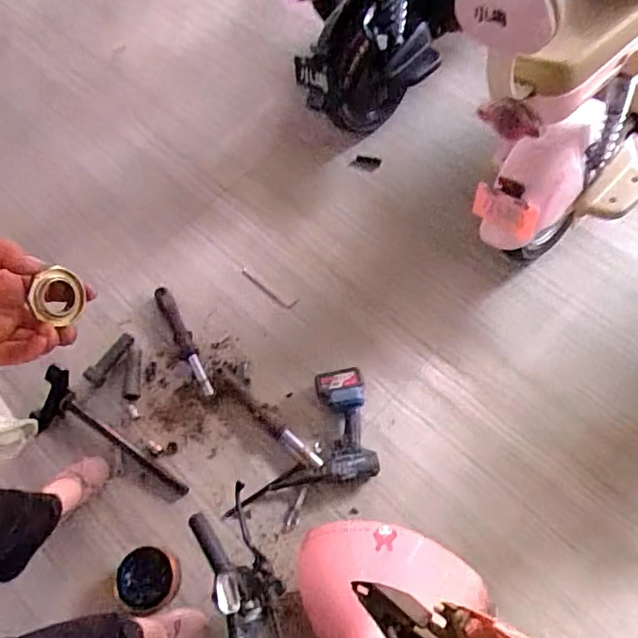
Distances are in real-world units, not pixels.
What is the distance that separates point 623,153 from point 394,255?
0.59m

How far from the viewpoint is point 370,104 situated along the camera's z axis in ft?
5.18

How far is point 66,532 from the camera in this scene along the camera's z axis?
1162mm

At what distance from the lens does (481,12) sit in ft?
2.76

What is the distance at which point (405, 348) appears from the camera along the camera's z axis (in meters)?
1.34

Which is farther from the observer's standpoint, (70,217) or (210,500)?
(70,217)

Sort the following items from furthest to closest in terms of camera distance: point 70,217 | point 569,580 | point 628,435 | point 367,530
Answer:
1. point 70,217
2. point 628,435
3. point 569,580
4. point 367,530

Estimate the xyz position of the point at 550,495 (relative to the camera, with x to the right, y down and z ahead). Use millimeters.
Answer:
(506, 384, 1175)

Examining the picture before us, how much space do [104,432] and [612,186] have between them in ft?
4.27

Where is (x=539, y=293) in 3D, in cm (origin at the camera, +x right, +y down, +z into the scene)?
(57.5, -6.5, 140.5)

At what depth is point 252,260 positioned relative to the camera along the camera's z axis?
57.74 inches

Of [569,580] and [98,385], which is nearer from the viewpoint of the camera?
[569,580]

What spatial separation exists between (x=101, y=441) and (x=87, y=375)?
16.8cm

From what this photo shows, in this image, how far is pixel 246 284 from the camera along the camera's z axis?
143.1 centimetres

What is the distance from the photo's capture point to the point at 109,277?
145.6 cm

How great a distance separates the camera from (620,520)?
3.753 feet

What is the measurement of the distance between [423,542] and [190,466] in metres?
0.57

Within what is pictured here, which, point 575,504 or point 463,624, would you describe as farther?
point 575,504

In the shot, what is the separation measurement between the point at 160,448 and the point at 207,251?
55.5 centimetres

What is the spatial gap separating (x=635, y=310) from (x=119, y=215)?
1.48 metres

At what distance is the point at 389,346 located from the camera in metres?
1.35

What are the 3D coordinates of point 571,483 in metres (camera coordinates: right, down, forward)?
(0.557, 0.363, 1.186)

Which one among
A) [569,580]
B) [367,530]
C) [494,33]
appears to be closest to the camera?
[494,33]
